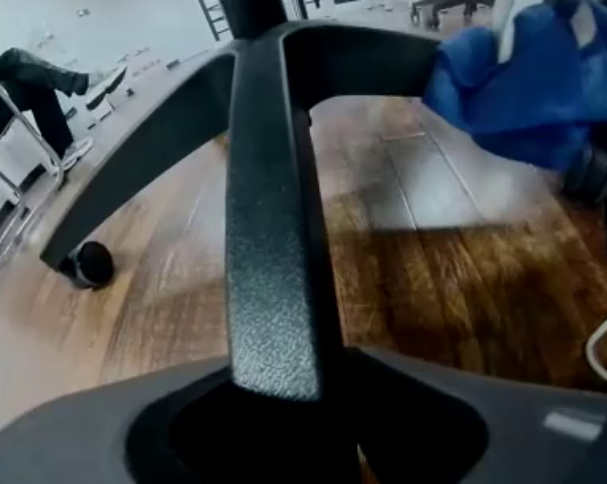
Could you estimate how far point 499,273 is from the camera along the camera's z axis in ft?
0.528

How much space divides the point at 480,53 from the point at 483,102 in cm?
3.0

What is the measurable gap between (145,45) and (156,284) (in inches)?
162.75

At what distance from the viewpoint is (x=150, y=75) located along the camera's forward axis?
2632 mm

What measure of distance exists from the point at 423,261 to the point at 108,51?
4.589 m

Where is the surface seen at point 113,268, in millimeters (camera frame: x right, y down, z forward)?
(-272, 41, 289)

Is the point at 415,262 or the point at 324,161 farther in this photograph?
the point at 324,161

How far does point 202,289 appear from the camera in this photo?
0.229m

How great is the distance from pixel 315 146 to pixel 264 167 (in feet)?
0.809

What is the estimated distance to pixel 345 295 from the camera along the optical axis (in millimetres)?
189

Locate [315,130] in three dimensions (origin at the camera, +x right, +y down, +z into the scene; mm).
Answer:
(19, -176, 356)

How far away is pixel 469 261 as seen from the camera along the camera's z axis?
17.5 cm

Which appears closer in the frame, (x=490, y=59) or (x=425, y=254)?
(x=490, y=59)

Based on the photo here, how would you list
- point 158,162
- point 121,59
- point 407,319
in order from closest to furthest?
point 407,319 < point 158,162 < point 121,59

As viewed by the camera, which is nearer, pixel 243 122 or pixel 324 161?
pixel 243 122

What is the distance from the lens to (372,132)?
31.5 cm

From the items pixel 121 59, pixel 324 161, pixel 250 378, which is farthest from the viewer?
pixel 121 59

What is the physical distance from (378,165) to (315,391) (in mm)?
258

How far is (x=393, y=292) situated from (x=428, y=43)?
0.614 ft

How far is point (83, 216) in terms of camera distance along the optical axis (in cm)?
22.9

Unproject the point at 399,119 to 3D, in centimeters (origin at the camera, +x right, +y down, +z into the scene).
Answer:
(14.5, -18.3, 32.0)

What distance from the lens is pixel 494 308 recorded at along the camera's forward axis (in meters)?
0.148

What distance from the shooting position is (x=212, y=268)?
24.2 cm
